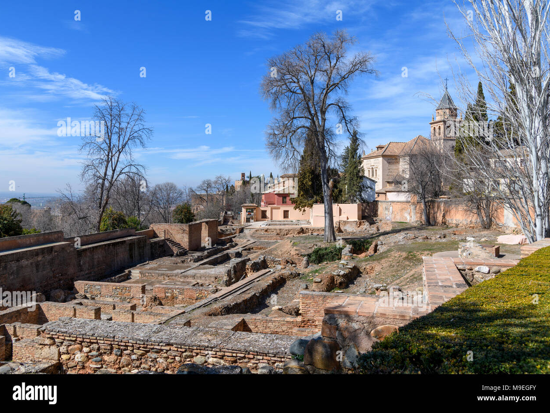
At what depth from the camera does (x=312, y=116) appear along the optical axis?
792 inches

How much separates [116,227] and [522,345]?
81.9ft

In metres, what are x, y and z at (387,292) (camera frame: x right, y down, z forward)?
(3.60, 2.76, 10.73)

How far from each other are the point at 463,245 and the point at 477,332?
7.11m

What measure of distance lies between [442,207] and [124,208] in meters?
28.5

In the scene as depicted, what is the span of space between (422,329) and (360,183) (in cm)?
4133

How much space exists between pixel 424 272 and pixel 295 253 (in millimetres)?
13080

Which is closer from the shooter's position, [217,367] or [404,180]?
[217,367]

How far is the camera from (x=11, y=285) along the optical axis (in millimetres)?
12521

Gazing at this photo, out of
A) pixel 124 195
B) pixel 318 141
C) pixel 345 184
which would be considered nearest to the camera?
pixel 318 141

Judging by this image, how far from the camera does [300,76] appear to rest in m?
19.8

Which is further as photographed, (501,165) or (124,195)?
(124,195)

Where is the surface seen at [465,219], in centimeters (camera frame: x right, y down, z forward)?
(1337, 93, 2356)

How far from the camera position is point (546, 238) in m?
8.97

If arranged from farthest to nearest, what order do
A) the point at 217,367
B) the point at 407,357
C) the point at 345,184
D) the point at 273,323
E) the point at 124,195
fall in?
1. the point at 345,184
2. the point at 124,195
3. the point at 273,323
4. the point at 217,367
5. the point at 407,357

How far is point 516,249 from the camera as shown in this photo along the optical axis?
11751 millimetres

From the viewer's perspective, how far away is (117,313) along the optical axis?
9.10 metres

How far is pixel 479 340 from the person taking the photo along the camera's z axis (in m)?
2.80

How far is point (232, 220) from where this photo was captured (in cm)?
4283

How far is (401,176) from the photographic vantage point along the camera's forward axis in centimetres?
4018

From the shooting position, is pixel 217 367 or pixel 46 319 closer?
pixel 217 367

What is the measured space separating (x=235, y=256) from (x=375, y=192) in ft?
93.9

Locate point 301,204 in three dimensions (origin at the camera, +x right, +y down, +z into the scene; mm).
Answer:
(2824, -216, 35505)
